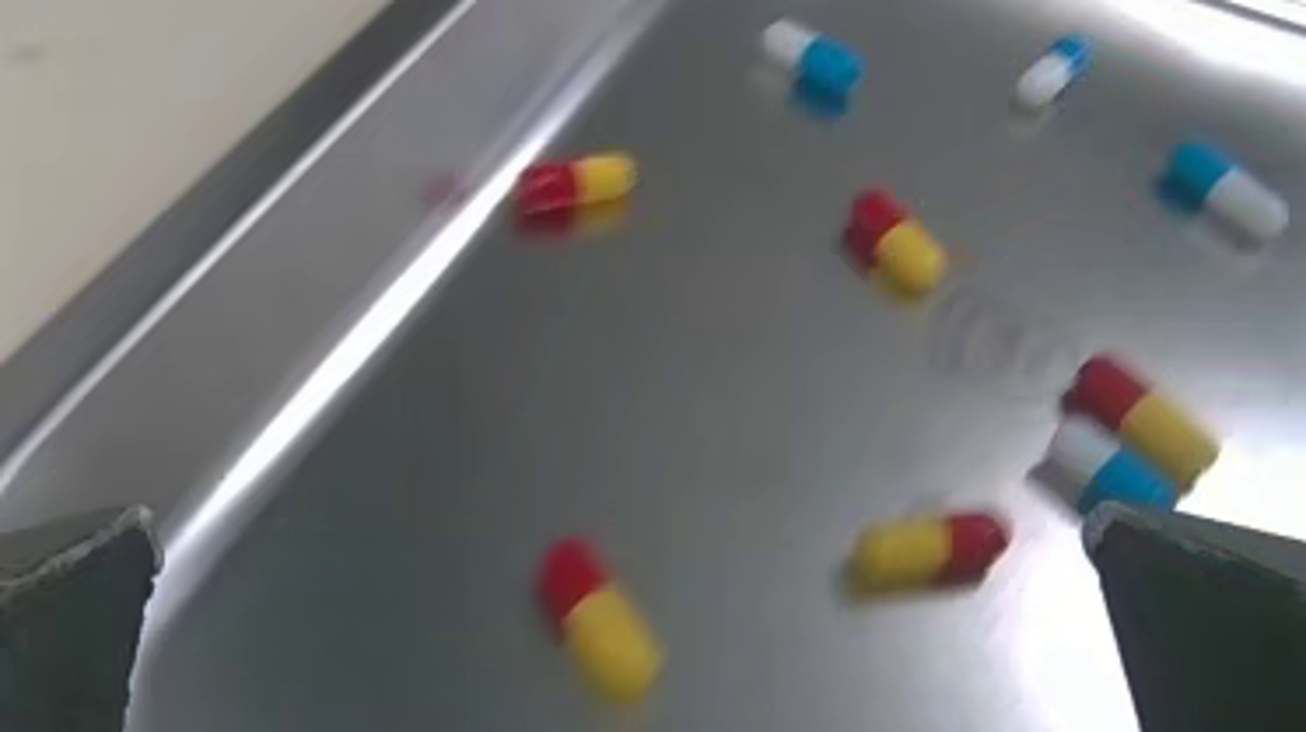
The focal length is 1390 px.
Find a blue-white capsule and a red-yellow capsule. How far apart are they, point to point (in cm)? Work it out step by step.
Blue-white capsule: pixel (1199, 180), depth ≈ 24.1 cm
Red-yellow capsule: pixel (891, 246), depth ≈ 22.4 cm
Offset in the image plane ≈ 6.1 cm
Depth offset = 24.1 - 22.4 = 1.7 cm
Straight-line distance = √(offset in the image plane² + depth offset²) = √(6.1² + 1.7²) = 6.3 cm
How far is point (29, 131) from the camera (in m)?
0.228
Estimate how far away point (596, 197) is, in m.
0.230
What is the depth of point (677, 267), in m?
0.222
